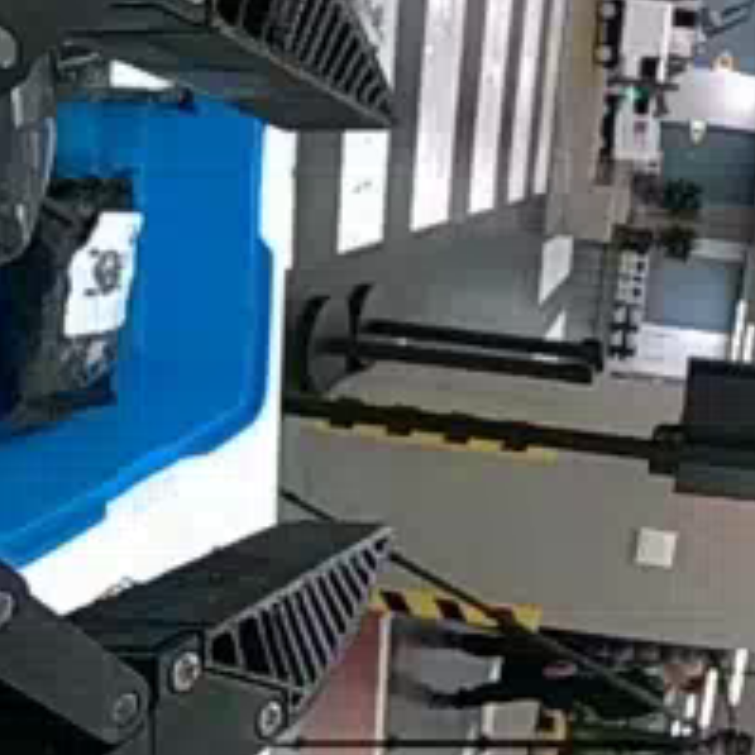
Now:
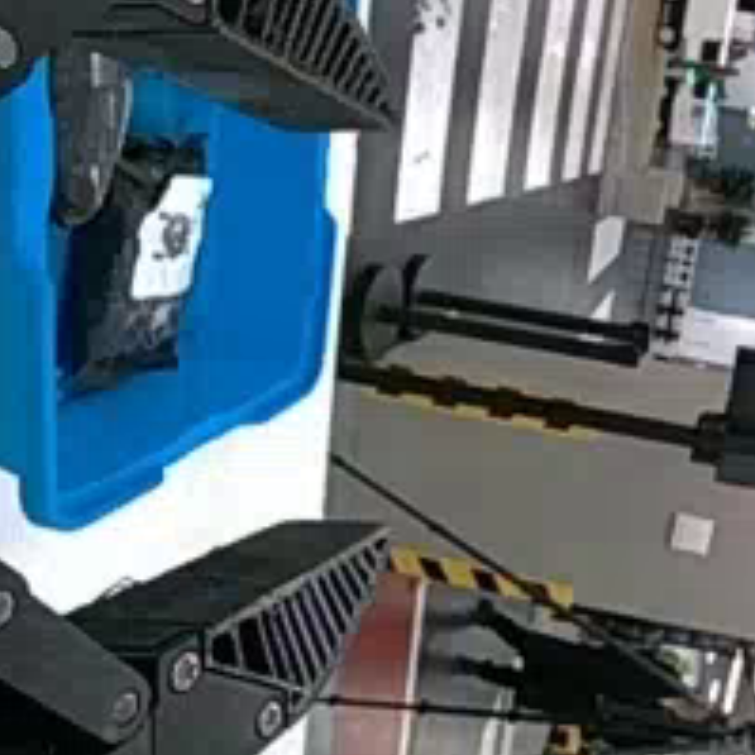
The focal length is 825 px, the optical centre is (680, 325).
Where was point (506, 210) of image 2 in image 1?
[451, 235]
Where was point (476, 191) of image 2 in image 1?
[419, 217]
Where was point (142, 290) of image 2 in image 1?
[75, 327]
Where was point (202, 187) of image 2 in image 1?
[133, 222]
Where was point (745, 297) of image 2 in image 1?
[698, 310]
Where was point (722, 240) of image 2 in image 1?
[672, 254]
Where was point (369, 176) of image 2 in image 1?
[309, 207]
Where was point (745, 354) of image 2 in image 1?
[697, 364]
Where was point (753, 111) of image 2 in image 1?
[694, 125]
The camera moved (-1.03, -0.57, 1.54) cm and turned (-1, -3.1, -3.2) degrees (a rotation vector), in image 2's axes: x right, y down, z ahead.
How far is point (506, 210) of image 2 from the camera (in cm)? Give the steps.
In image 1: (451, 235)
Lens distortion: small
Without the rotation = (451, 235) rotated by (1, 3.1, 3.2) degrees = (504, 210)
Disparity in x = 504 − 506 = -2 px, too small to triangulate
Depth ≈ 404.1 cm
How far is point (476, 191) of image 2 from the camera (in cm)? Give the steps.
In image 1: (419, 217)
Lens distortion: small
Without the rotation = (419, 217) rotated by (1, 3.1, 3.2) degrees = (473, 191)
Disparity in x = 473 − 476 = -3 px, too small to triangulate
Depth ≈ 356.5 cm
